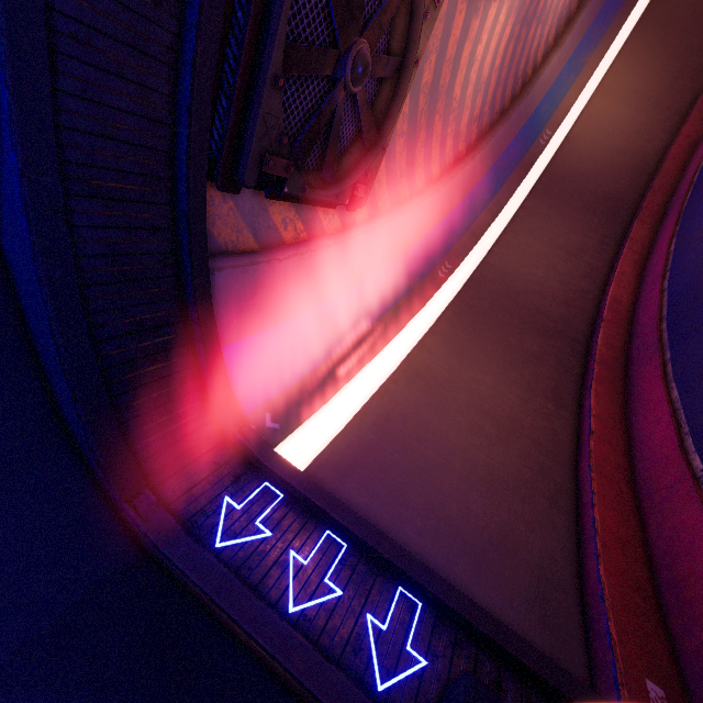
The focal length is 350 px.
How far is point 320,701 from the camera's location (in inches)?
158

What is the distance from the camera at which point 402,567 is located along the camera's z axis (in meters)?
5.79

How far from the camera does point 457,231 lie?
19188 millimetres

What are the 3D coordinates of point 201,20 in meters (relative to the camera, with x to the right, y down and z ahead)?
(-1.99, -4.39, 4.66)

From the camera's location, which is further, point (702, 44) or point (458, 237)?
point (702, 44)

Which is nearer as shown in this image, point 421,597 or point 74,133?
point 74,133

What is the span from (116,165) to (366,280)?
8.87 m

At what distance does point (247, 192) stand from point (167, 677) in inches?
319

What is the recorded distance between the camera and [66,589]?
4.14 meters

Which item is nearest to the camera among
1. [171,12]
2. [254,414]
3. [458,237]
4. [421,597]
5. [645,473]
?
[171,12]

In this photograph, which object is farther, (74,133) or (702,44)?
(702,44)

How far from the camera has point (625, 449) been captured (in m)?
11.3

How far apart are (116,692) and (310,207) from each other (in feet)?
32.8

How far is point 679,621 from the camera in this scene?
22.2ft

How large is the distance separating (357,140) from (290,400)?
23.9ft

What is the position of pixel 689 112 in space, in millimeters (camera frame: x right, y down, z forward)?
(23798, -16833, 24766)

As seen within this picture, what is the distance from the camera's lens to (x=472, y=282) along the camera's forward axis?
58.6 ft

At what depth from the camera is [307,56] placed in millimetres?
6410

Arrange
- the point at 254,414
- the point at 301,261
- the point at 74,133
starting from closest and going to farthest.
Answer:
the point at 74,133, the point at 254,414, the point at 301,261

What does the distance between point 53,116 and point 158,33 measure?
75.3 inches

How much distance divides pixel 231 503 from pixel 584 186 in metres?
28.6

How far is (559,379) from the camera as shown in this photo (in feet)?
46.7

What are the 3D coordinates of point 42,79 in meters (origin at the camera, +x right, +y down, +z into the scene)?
(-3.16, -2.78, 3.60)
